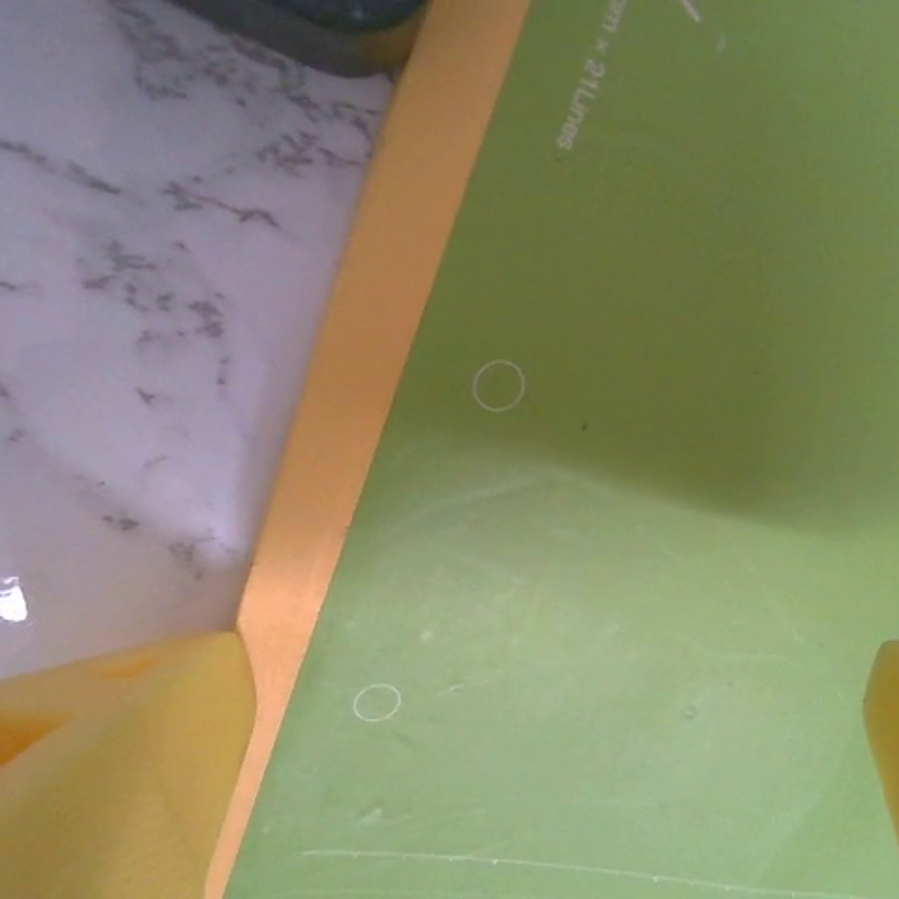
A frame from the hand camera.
How much should the claw move across and up or down to aim at the lime-green notebook? No need to be exact. Answer: 1 inch to the right and 2 inches up, roughly.
What forward distance along the gripper's axis separates the fingertips from the lime-green notebook? No need to be exact. Answer: Around 1 inch to go.
